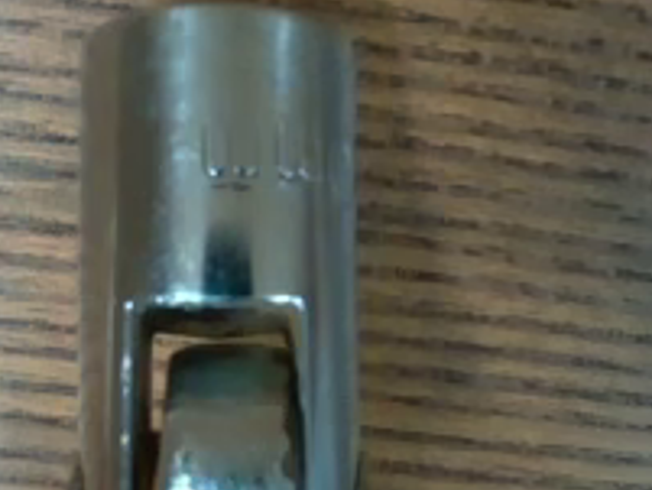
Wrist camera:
### Depth reading at the spot at [69, 335]?
A) 7.9 cm
B) 16.7 cm
A

### Please tell me the depth of the spot at [1, 361] as seen from the camera.
A) 12.2 cm
B) 18.6 cm
C) 8.0 cm
C

### What is the distance between the camera and the spot at [137, 89]?
A) 6.1 cm
B) 9.6 cm
C) 23.7 cm
D) 15.1 cm
A

### The spot at [465, 410] and the spot at [69, 335]: distance?
A) 3.2 cm
B) 6.5 cm
A

### Give the depth of the spot at [374, 384] relative to the camera.
A) 12.0 cm
B) 5.7 cm
C) 8.3 cm
D) 3.9 cm
C

### Less than 4 cm from the camera: is that where the spot at [426, 429] is?
A) Yes
B) No
B

